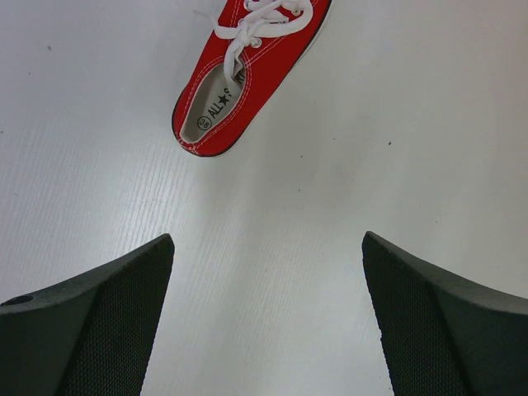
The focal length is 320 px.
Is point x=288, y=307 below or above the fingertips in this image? below
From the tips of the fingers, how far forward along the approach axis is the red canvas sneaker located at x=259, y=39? 0.185 m
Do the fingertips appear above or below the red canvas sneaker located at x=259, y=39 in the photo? below
